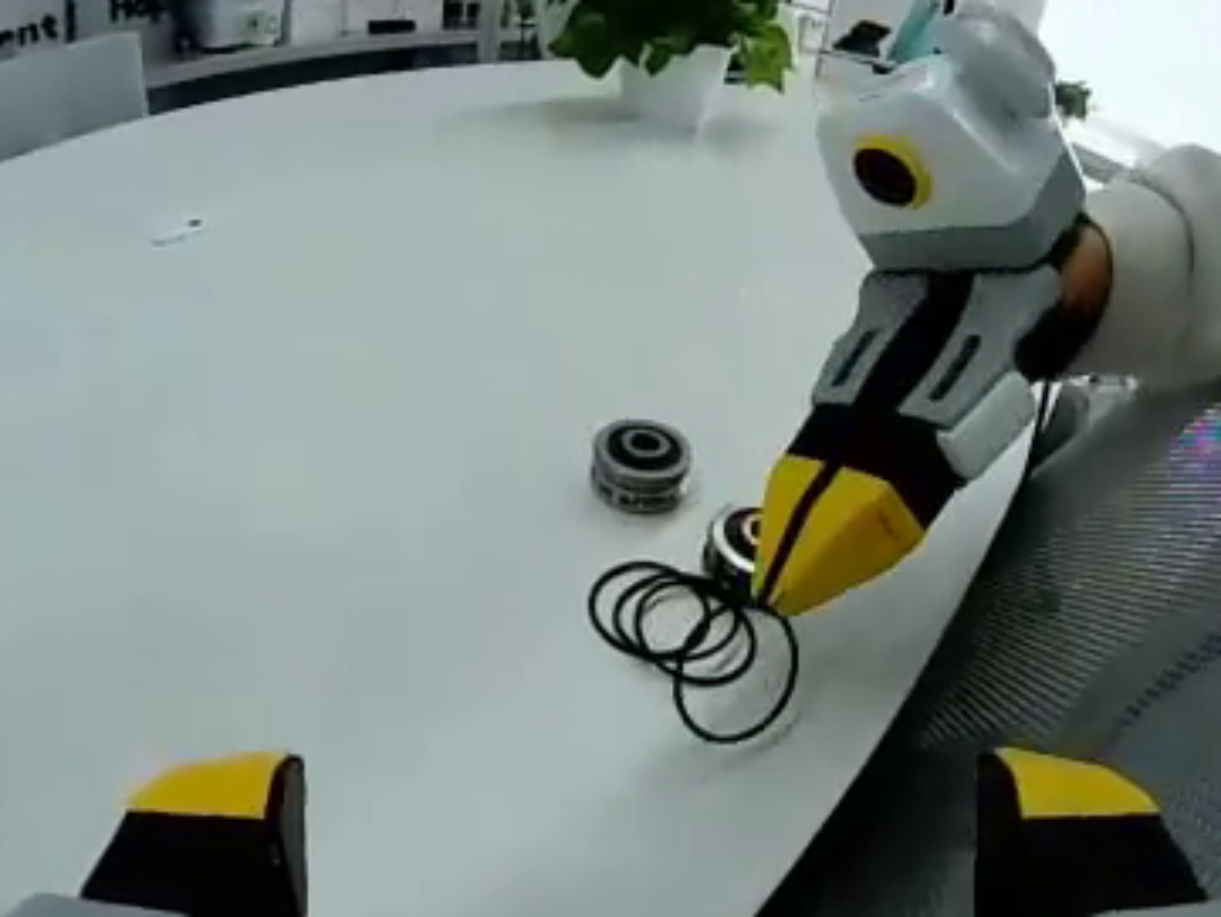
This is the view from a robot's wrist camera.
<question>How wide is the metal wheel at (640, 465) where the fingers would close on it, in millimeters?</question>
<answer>41 mm</answer>
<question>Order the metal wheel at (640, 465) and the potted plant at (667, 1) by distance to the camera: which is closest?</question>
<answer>the metal wheel</answer>
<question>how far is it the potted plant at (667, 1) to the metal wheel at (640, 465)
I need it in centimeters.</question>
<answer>75.4 cm</answer>
